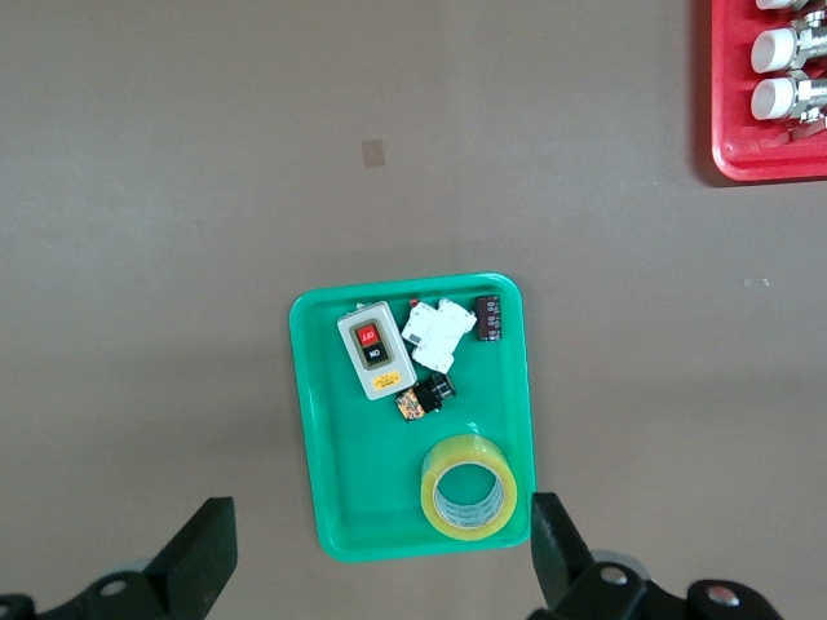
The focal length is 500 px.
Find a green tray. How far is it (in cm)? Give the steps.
Pixel: (366, 452)
Opposite edges: (402, 280), (428, 552)
Size in the image = √((428 − 402)² + (552 − 280)²) = 273 px
Actual size ≈ 33.3 cm
Depth = focal length × actual size / size in the image = 500 × 33.3 / 273 = 61.0 cm
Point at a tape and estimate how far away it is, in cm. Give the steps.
Pixel: (463, 522)
Opposite edges: (469, 434), (469, 540)
Size in the image = 540 − 434 = 106 px
Actual size ≈ 12.0 cm
Depth = focal length × actual size / size in the image = 500 × 12.0 / 106 = 56.6 cm
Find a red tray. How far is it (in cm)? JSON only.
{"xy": [751, 149], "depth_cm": 56.2}
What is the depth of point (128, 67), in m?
0.56
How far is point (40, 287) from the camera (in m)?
0.59
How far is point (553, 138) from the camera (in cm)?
56.7
